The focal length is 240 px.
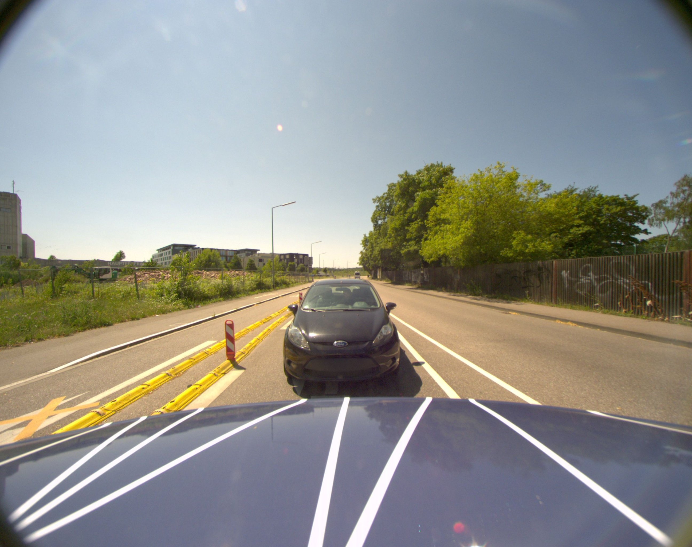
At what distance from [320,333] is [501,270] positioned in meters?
14.3

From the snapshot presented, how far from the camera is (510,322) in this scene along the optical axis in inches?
338

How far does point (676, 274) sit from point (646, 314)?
141 cm

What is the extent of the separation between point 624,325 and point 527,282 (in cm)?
528

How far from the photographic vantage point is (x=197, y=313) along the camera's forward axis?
1059cm

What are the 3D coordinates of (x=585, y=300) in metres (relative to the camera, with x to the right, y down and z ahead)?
(9.40, 0.97, 9.60)

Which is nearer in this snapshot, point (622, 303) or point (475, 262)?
point (622, 303)

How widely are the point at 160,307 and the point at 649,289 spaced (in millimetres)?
17471

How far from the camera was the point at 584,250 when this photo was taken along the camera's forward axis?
4534cm

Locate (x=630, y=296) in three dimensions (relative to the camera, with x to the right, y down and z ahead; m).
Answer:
(9.51, 0.66, 8.15)

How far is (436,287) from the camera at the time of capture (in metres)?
22.3

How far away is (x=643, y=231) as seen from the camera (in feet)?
144

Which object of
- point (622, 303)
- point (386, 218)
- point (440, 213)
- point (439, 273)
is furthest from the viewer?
point (386, 218)

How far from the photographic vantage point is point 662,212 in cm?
4863

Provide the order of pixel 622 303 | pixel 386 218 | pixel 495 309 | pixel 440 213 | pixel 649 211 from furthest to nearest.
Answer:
pixel 649 211 → pixel 386 218 → pixel 440 213 → pixel 495 309 → pixel 622 303

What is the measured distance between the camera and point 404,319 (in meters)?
8.90

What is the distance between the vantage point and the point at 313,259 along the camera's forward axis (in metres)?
46.4

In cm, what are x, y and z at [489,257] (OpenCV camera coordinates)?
(928, -123, 1589)

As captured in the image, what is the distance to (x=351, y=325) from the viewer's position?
3596 millimetres

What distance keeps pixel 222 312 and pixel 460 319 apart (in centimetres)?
995

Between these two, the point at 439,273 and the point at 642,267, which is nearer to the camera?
the point at 642,267

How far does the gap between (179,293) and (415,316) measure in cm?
1111
